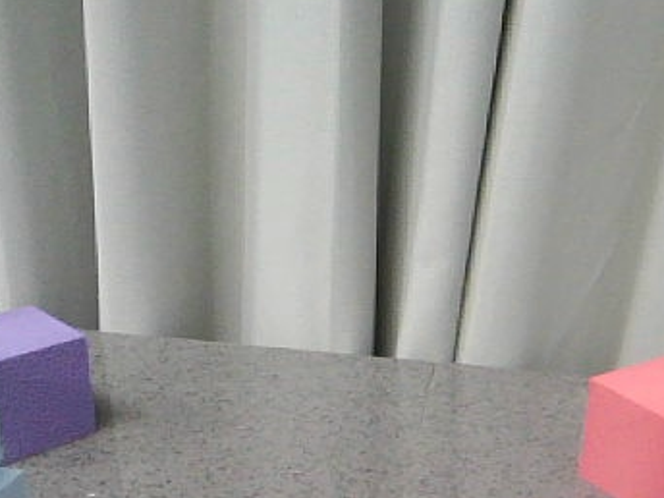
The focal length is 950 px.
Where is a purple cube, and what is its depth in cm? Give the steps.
Location: (39, 356)
Edge pixels: (30, 308), (53, 447)
Size in pixels = √((53 − 30)² + (447 − 308)²) = 141 px
True size ≈ 8.1 cm
Distance = focal length × true size / size in pixels = 950 × 8.1 / 141 = 54.6 cm
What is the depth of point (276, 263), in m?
0.657
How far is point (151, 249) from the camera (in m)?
0.659
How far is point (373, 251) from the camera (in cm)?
64.2
